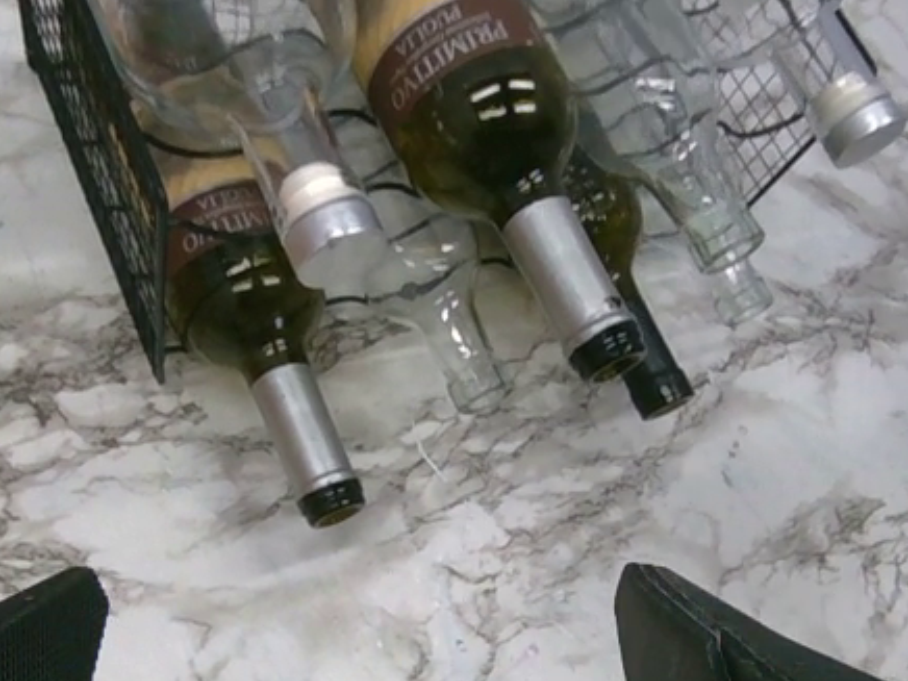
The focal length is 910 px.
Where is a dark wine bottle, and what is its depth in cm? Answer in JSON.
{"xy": [604, 200], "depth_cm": 46.1}
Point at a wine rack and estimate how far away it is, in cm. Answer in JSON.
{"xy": [765, 128], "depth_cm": 63.0}
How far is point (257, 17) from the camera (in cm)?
30.5
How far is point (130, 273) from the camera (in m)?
0.41
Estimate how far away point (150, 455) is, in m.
0.43
